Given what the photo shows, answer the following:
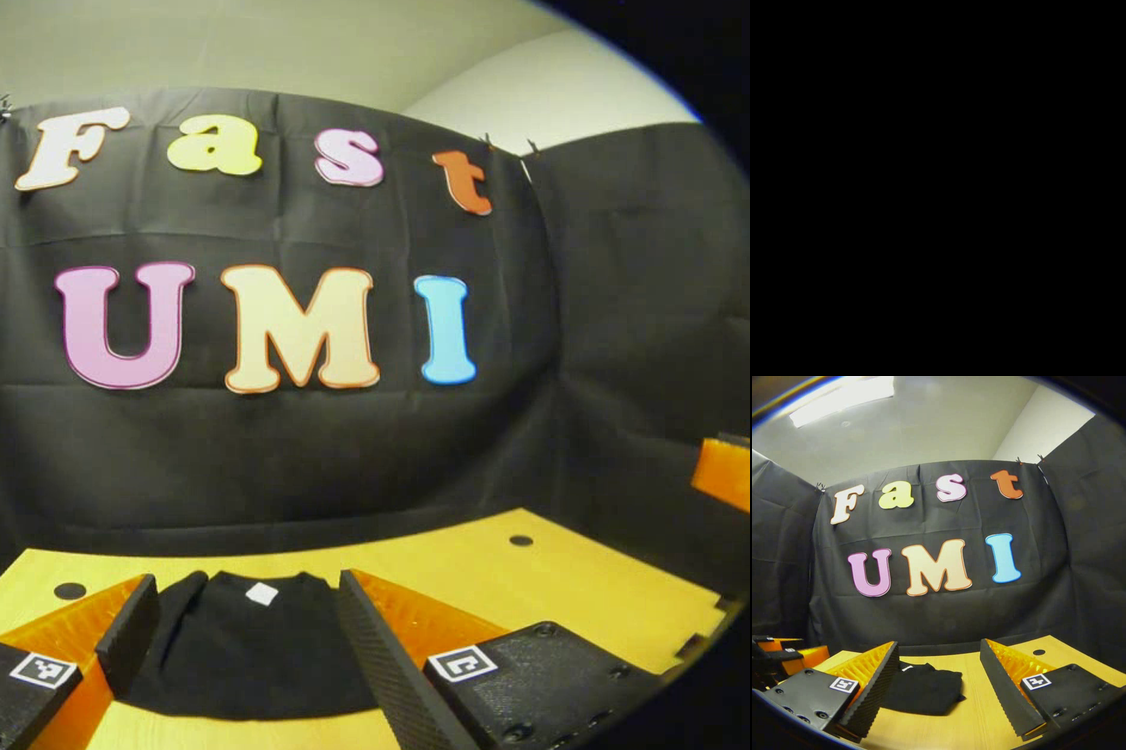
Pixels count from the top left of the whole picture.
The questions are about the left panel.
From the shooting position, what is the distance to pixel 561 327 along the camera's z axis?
0.997m

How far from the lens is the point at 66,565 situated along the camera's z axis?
0.364m

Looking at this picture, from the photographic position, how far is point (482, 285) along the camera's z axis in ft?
3.023

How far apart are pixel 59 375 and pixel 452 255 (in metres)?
0.939

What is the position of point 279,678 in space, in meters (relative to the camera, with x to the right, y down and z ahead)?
(-0.059, 0.348, 0.259)

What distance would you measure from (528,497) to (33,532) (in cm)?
124.5

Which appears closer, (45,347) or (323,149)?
(45,347)

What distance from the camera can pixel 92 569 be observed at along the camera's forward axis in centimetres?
38.2

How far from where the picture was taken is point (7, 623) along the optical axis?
188 millimetres

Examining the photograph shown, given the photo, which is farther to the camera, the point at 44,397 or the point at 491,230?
the point at 491,230

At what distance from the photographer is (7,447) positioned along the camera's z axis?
48.1 centimetres

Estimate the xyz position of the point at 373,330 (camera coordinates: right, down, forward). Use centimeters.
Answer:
(-0.1, -10.7, 80.7)

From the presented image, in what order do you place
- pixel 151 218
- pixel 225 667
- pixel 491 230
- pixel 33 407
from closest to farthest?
pixel 225 667 → pixel 33 407 → pixel 151 218 → pixel 491 230

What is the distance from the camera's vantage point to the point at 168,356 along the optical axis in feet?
2.101

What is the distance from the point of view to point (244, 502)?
704 mm

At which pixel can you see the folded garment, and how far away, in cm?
(244, 652), 29.2 cm

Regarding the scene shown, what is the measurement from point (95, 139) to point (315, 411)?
95.2 centimetres

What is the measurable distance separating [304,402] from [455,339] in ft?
1.270
